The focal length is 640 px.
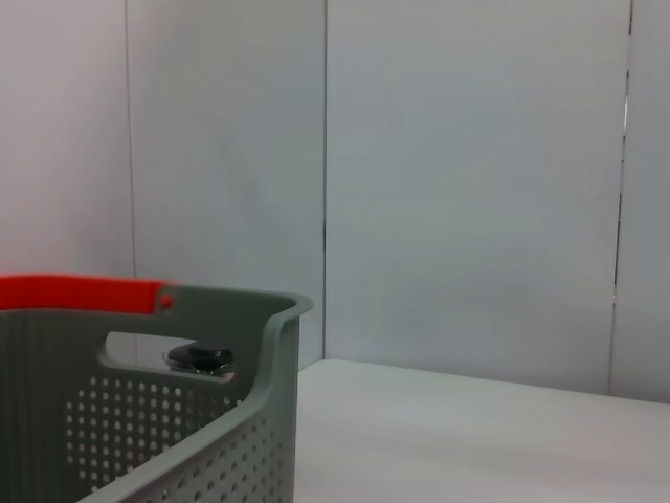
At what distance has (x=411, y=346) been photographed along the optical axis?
0.892m

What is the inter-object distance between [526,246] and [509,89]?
0.198m

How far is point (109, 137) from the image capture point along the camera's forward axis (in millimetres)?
548

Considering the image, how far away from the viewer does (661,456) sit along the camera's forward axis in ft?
2.026

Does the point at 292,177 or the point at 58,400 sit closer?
the point at 58,400

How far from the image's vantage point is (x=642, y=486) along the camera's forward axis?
1.826 ft

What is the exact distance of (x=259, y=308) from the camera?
1.337 ft

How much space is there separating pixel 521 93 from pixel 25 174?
0.576m

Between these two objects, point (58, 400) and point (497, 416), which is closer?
point (58, 400)

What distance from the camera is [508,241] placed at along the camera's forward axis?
823 mm

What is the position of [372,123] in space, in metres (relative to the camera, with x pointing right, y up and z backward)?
(0.060, 0.181, -0.867)

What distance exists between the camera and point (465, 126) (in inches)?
32.35

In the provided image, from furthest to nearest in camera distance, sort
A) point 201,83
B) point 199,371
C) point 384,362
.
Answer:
point 384,362 → point 201,83 → point 199,371

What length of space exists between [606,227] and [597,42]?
0.717 ft

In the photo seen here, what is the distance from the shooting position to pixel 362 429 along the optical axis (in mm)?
677

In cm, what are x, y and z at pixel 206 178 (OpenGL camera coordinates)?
(-12.7, 8.1, -66.7)

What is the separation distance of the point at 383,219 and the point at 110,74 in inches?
17.23

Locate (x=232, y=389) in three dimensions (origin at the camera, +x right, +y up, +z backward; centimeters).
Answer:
(-6.2, -8.8, -42.0)

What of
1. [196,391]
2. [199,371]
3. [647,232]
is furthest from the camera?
[647,232]

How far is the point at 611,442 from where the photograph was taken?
2.126 feet

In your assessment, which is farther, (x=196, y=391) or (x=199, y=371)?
(x=199, y=371)

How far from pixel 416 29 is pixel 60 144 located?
50.0 cm

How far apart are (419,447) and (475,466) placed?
0.200 ft
